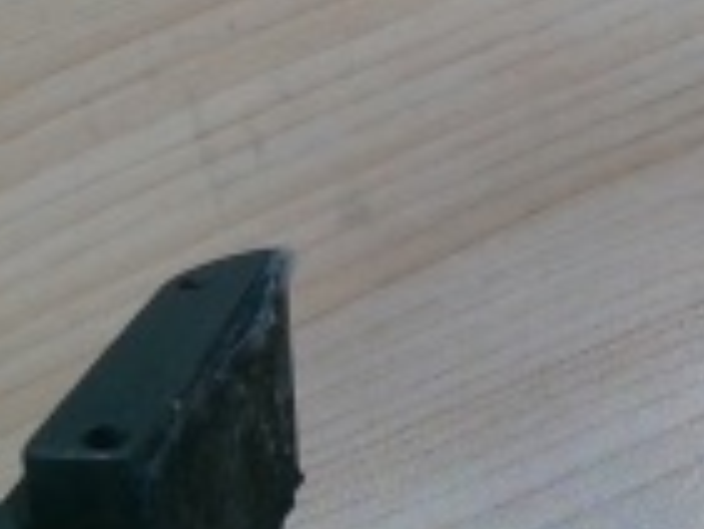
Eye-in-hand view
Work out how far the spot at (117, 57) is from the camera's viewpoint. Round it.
22 centimetres
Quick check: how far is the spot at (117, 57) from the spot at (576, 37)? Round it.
9 centimetres
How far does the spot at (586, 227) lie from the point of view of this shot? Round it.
17 centimetres
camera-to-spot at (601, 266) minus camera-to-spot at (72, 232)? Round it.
-3 centimetres
